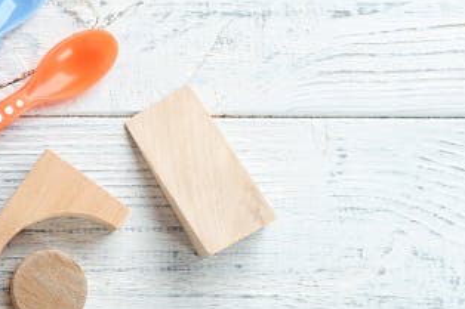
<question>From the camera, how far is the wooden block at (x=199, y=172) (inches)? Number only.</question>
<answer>26.4</answer>
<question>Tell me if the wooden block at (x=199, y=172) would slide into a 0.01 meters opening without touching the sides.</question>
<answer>no</answer>
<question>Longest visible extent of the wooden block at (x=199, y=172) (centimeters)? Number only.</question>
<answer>5.9</answer>
